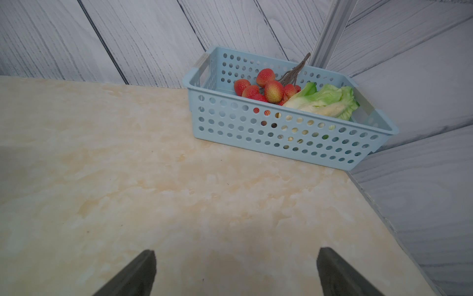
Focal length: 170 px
<question>Sideways, where's the light blue basket @ 281,133 compared to the fingertips?
(a) left by 0.065 m
(b) right by 0.065 m</question>
<answer>b</answer>
<question>tcp to the light blue basket @ 281,133 along the approach axis, how far
(a) 0.358 m
(b) 0.159 m
(c) 0.239 m
(d) 0.536 m</question>
<answer>b</answer>
